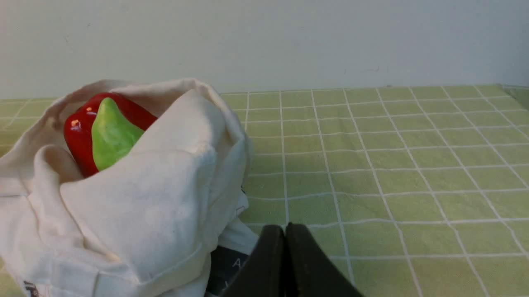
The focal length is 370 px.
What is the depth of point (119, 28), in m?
0.529
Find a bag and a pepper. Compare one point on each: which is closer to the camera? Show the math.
Bag: pixel (144, 197), depth ≈ 20.3 cm
Pepper: pixel (79, 135), depth ≈ 30.9 cm
Comparison: 20.3 < 30.9
Closer to the camera: bag
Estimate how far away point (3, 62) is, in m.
0.562
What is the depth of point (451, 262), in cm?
30.4
